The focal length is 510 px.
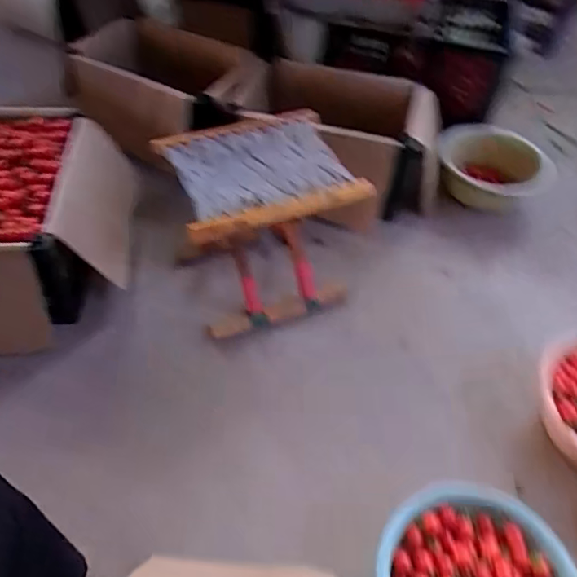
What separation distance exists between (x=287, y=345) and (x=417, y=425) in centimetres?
26.9

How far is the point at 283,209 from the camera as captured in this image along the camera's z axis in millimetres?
785

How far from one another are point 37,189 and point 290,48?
74.1 centimetres

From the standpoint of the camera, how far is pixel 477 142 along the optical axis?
1225 mm

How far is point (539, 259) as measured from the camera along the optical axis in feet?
3.783

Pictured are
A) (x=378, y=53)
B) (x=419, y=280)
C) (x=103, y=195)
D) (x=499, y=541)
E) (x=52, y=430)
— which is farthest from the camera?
(x=378, y=53)

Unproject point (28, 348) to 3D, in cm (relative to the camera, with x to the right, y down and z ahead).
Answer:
(-45.9, 10.6, 89.6)

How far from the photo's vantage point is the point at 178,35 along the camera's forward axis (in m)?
1.402

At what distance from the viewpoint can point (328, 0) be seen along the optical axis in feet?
3.552

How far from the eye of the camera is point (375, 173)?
114.6 centimetres

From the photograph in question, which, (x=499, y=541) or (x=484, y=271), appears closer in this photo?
(x=499, y=541)

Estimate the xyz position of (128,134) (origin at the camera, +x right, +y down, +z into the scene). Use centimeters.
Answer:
(-40.3, -38.9, 127.9)

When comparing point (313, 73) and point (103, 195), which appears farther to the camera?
point (313, 73)

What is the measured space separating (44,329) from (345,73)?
0.887 meters

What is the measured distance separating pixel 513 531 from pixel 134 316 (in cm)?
71.0

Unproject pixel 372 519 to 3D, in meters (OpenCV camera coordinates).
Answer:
(0.140, 0.384, 0.844)

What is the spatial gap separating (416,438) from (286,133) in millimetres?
593

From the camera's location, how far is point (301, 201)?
78.9cm

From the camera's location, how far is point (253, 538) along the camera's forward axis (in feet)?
2.773

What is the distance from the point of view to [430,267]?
116.0 cm

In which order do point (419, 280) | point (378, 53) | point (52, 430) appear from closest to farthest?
point (52, 430) < point (419, 280) < point (378, 53)

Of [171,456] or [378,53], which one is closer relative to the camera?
[171,456]

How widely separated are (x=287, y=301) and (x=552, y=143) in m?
1.017
